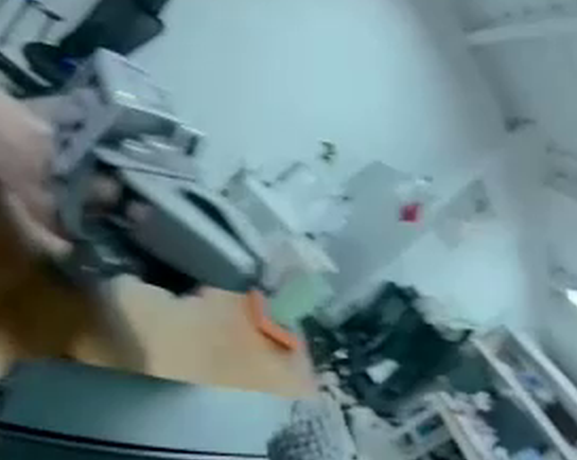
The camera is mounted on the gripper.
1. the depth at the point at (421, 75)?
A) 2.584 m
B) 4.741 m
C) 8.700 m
A
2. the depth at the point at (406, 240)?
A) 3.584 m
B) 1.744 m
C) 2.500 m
C
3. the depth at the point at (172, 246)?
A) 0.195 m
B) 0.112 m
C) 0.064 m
A
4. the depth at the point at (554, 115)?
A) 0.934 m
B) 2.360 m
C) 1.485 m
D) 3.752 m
B
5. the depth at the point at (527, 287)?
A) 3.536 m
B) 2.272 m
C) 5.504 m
A
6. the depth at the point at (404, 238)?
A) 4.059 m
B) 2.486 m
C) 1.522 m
B
